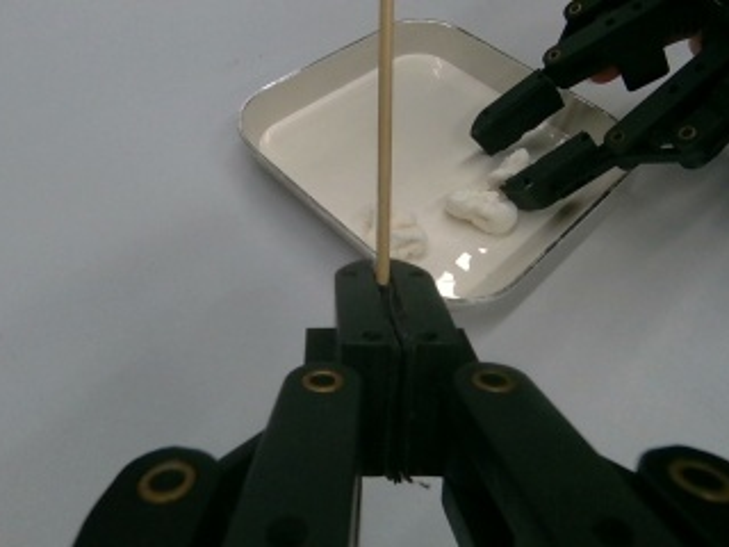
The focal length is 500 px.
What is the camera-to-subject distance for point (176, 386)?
0.17 m

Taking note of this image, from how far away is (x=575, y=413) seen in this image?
185 millimetres

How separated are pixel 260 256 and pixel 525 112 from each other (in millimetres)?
138

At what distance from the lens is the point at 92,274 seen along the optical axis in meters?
0.19

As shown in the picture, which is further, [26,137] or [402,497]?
[26,137]

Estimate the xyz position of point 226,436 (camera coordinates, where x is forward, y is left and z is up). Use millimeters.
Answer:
(166, 47, -56)

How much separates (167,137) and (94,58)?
8.4 cm

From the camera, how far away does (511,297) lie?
0.688 ft

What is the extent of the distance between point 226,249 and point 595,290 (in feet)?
0.52

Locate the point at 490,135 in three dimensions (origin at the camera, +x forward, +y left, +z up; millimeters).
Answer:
(239, -59, 65)

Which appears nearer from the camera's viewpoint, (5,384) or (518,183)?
(5,384)

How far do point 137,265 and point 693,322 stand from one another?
23.0 centimetres

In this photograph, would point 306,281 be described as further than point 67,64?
No

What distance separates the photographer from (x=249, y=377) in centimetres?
17.8

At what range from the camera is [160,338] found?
0.597ft

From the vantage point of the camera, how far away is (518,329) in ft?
0.66

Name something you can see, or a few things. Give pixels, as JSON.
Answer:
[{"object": "thin wooden skewer", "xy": [386, 137]}]

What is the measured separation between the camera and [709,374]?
0.655ft
